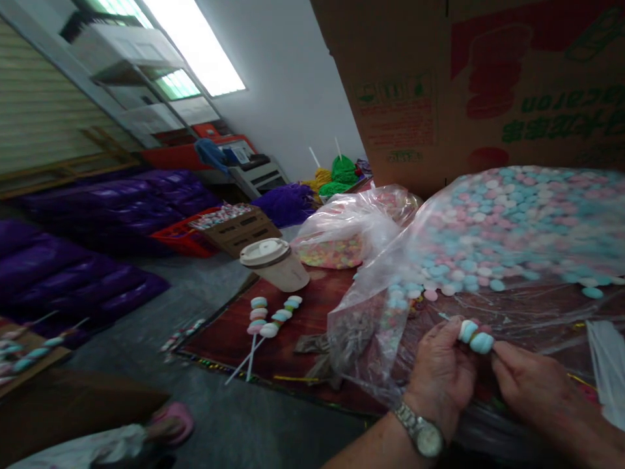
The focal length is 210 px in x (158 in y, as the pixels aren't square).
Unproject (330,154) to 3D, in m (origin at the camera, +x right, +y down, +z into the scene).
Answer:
(0.168, -0.988, 2.005)

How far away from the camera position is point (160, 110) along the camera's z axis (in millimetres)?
2110

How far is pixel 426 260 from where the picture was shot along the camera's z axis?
37.4 centimetres

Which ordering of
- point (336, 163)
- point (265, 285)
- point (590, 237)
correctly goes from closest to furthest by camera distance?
point (590, 237), point (265, 285), point (336, 163)

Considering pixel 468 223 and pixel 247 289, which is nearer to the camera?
pixel 468 223

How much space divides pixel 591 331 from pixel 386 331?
11.88 inches

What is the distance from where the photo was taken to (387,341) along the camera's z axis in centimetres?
30.4

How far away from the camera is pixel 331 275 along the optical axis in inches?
19.80

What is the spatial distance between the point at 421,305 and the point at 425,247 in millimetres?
151

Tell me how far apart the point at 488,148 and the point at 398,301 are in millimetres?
525

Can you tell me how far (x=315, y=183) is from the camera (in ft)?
7.49

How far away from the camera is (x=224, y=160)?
7.746 ft

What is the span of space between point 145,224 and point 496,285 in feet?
8.21

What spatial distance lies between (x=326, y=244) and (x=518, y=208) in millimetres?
463

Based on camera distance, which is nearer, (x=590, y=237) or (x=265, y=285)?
(x=590, y=237)

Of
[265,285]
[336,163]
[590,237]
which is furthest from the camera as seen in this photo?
[336,163]

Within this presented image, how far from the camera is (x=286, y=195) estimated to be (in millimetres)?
2230

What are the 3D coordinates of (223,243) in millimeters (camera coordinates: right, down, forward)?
(-597, 91, 1842)

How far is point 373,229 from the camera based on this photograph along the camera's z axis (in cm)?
41.1

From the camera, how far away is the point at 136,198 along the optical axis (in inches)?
80.62

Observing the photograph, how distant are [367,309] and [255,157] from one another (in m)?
2.55

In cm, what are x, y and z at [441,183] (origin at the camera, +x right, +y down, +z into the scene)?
(37.0, -20.6, 53.9)

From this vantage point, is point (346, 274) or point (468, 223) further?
point (346, 274)
